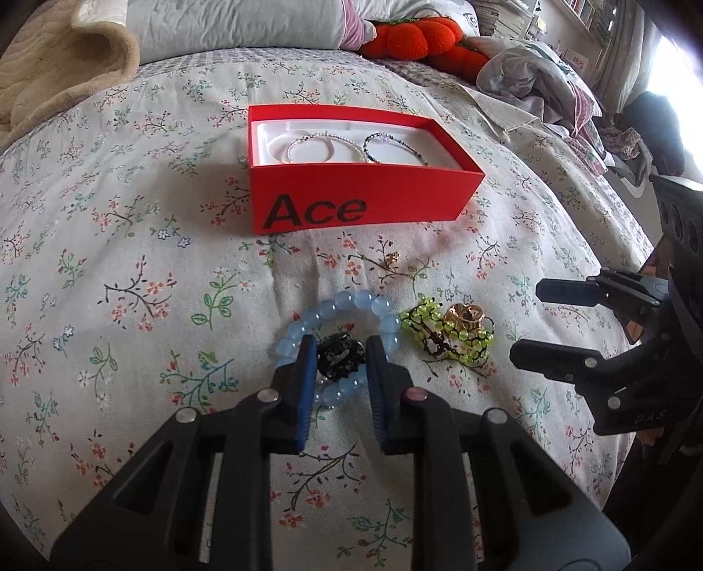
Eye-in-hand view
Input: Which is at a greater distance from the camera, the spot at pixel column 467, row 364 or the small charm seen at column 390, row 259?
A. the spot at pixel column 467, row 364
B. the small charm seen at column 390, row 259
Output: B.
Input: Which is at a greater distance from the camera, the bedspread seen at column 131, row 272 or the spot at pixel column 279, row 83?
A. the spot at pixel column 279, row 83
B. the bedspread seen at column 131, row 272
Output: A.
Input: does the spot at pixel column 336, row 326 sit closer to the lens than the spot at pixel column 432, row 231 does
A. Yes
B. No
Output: A.
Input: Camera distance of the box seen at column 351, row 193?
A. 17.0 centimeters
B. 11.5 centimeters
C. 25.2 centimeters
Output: A.
